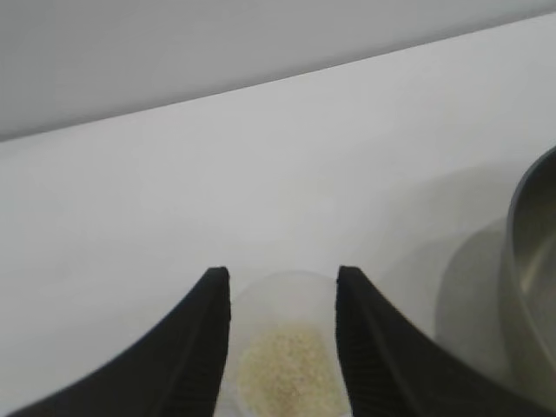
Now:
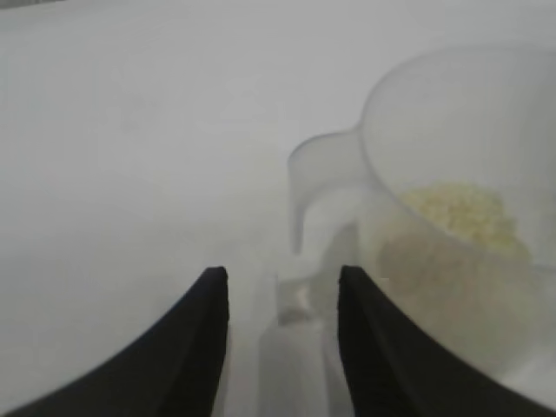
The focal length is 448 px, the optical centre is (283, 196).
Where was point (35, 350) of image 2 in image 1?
out of view
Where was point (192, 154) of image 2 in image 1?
[113, 290]
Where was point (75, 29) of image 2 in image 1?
out of view
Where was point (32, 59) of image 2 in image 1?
out of view
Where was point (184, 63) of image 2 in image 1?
[98, 198]
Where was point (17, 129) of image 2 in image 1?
out of view
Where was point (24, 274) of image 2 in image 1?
out of view
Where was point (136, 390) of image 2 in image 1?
on the gripper
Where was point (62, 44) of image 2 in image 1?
out of view
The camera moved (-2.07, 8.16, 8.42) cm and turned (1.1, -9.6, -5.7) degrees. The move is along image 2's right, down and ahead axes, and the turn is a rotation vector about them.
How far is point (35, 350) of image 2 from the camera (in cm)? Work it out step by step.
Match in image 1: out of view, so can't triangulate
Estimated depth: about 16.8 cm
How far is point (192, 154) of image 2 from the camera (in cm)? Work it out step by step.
Match in image 1: (113, 290)
Lens distortion: small
With the camera's turn undone = (113, 290) rotated by (-1.1, 9.6, 5.7) degrees = (186, 281)
Parallax in y = 281 - 154 = 127 px
Pixels from centre = 281 - 196 = 85 px
Depth = (focal length * move down - pixels from centre * move ahead) / parallax = (448 * 8.16 - 85 * 8.42) / 127 = (3655.68 - 715.7) / 127 = 2939.98 / 127 = 23.1 cm
